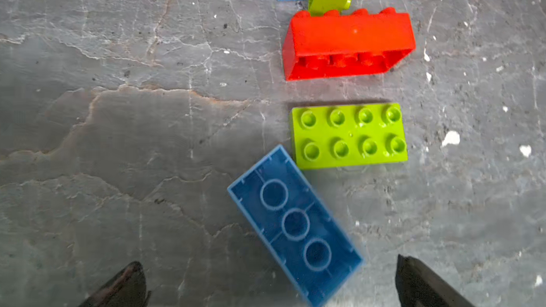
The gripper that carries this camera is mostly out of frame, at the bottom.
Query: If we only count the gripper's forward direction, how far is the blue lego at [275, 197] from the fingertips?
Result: 3.6 cm
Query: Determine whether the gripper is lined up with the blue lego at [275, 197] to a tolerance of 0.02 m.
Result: Yes
